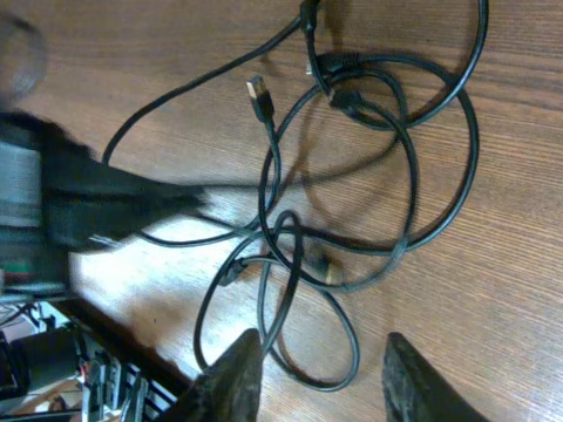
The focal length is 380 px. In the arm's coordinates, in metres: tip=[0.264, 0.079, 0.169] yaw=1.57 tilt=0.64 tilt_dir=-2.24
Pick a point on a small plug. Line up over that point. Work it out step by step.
Small plug: at (264, 106)
Where the gripper would land: (465, 252)
Gap right in the image ~ -0.148 m
Gap up in the image ~ 0.106 m
Image right, in the arm's axes = (cos(yaw), sin(yaw)) = (cos(1.57), sin(1.57)) = (0.001, 1.000)
Image up, in the arm's axes = (-sin(yaw), cos(yaw)) = (-1.000, 0.001)
Move = gap right * image right + gap up * image up = -0.148 * (0.001, 1.000) + 0.106 * (-1.000, 0.001) = (-0.106, -0.148) m
New position = tip + move = (0.264, 0.079) + (-0.106, -0.148) = (0.158, -0.069) m
Distance to move = sqrt((-0.106)**2 + (-0.148)**2) = 0.182 m
Lined up before moving (within 0.02 m)? 0.182 >= 0.02, so no
